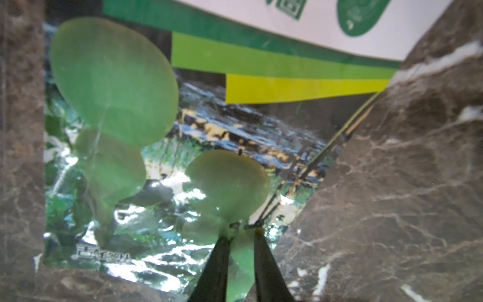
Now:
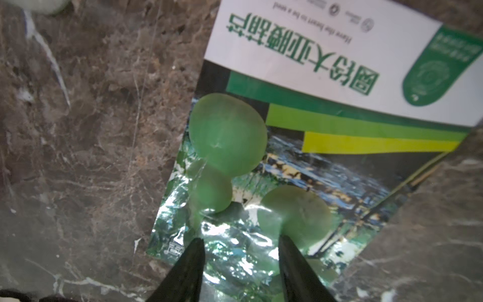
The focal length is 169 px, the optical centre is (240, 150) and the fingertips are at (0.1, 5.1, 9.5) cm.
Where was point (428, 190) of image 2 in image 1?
[358, 170]
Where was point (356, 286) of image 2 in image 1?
[296, 267]
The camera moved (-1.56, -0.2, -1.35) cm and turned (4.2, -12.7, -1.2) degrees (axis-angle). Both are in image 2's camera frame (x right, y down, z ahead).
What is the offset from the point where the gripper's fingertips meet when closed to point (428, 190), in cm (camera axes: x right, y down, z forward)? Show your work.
Match in image 1: (358, 170)
Lens distortion: small
Without the rotation = (358, 170) rotated by (-4.2, 12.7, 1.2) degrees = (427, 192)
Parallax in y = 192 - 190 = 2 px, too small to triangulate
Estimated depth ≈ 7.9 cm
Right of the camera = (x - centre x) · depth / focal length = (428 - 240) · 7.9 / 169 = 8.8 cm
Down from the camera = (y - centre y) · depth / focal length = (190 - 150) · 7.9 / 169 = 1.9 cm
Offset = (right, down, depth) - fingertips = (8.8, 1.9, 7.9) - (0.1, 5.1, 9.5) = (8.7, -3.2, -1.6) cm
Between the fingers? no
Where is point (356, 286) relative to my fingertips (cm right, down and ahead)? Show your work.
Match in image 1: (296, 267)
Lens distortion: small
Without the rotation = (296, 267) rotated by (-4.2, 12.7, 1.2) degrees = (344, 303)
Parallax in y = 303 - 286 = 17 px
Pixels from centre = 303 - 150 = 153 px
Depth = (focal length · move down - pixels from centre · move ahead) / parallax = (169 · (-0.2) - 153 · (-1.35)) / 17 = (-33.8 - (-206.55)) / 17 = 172.75 / 17 = 10.2 cm
Right of the camera ≈ 7.0 cm
Down from the camera ≈ 7.7 cm
Offset = (right, down, depth) - fingertips = (7.0, 7.7, 10.2) - (0.1, 5.1, 9.5) = (6.9, 2.6, 0.7) cm
Between the fingers? no
